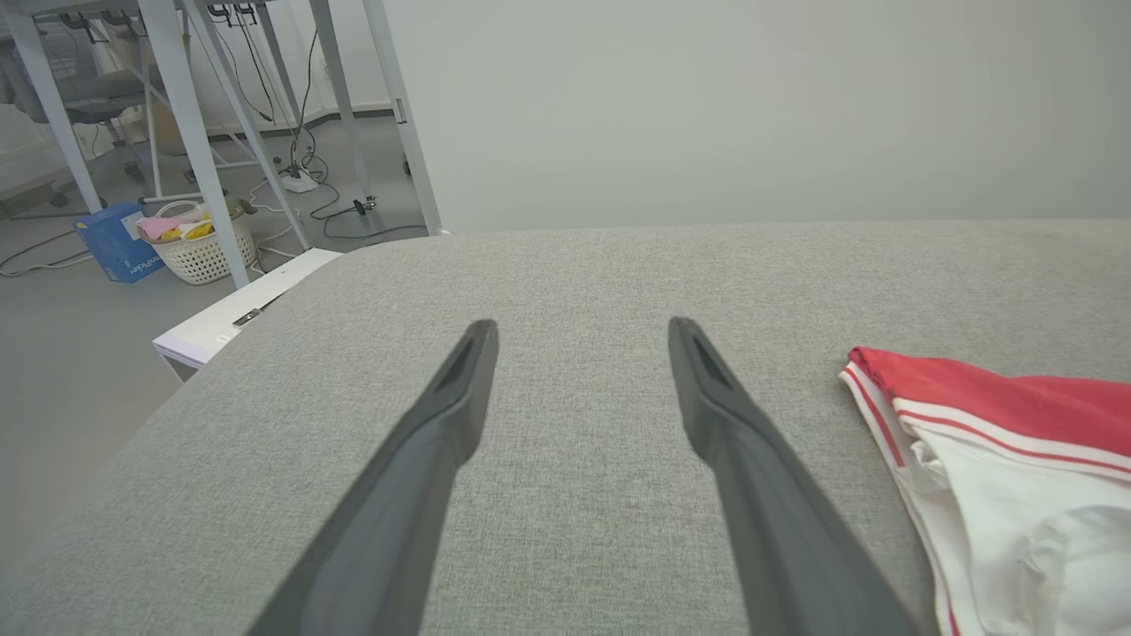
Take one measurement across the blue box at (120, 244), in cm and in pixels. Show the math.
True size ≈ 22.6 cm
Edge pixels: (105, 208), (136, 280)
Size in pixels = sqrt((136 - 105)^2 + (280 - 208)^2) = 78 px
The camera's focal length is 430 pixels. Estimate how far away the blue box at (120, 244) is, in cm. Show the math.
Distance from the camera = focal length * true size / size in pixels = 430 * 22.6 / 78 = 124.6 cm
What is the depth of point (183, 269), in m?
1.195
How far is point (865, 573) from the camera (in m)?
0.052
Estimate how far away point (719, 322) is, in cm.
28.8
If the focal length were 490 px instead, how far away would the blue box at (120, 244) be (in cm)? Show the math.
Distance from the camera = focal length * true size / size in pixels = 490 * 22.6 / 78 = 142.0 cm
